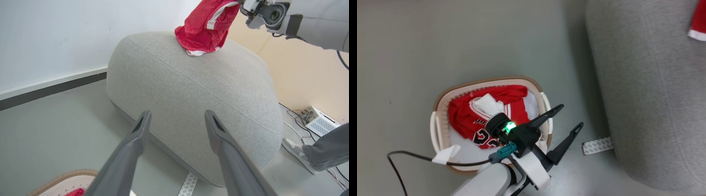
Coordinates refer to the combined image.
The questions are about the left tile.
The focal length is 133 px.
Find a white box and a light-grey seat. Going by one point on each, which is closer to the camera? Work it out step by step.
White box: pixel (320, 124), depth: about 115.4 cm
Light-grey seat: pixel (191, 90), depth: about 32.7 cm
Compare the depths: 32.7 < 115.4
Closer to the camera: light-grey seat
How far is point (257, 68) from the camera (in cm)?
51.2
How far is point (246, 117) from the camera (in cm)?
30.6
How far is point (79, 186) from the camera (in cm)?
26.2
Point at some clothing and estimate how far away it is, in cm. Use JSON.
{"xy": [204, 30], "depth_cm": 36.2}
